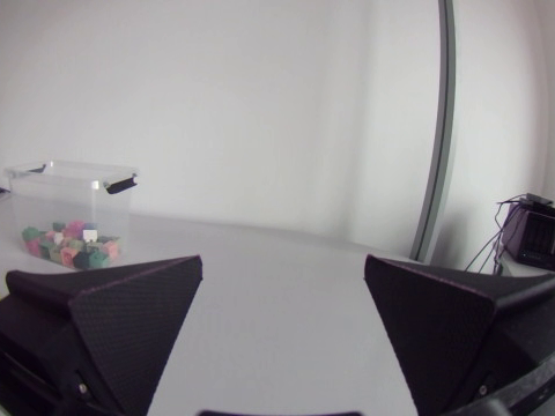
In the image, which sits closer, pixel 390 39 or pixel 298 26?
pixel 298 26

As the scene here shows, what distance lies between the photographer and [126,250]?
497 mm

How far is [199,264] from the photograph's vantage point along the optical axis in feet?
0.360

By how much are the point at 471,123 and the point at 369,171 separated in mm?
602

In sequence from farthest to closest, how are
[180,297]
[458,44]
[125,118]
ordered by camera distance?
[125,118] → [458,44] → [180,297]

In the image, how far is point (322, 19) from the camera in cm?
69.2

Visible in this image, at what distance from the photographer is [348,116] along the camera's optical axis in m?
0.788

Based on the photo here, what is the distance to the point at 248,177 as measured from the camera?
2.595 ft

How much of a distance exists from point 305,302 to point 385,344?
0.521 ft

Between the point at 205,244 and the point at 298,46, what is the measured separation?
64.6cm

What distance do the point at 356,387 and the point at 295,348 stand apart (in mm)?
101

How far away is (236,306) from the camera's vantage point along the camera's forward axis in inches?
15.69

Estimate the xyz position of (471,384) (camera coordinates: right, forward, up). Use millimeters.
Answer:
(47, 40, -45)

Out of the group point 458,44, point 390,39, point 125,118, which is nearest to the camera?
point 458,44

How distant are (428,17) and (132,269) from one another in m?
1.212

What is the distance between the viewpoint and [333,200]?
85.0 centimetres

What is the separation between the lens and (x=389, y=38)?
734mm

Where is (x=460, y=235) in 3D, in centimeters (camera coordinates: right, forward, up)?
(85.0, 100.7, -13.8)

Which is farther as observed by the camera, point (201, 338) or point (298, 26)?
point (298, 26)

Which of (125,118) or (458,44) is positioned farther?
(125,118)

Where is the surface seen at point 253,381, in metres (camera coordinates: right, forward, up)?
(-0.029, 0.252, -0.199)

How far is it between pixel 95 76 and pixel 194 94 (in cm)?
37.3

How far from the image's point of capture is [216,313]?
0.373 meters
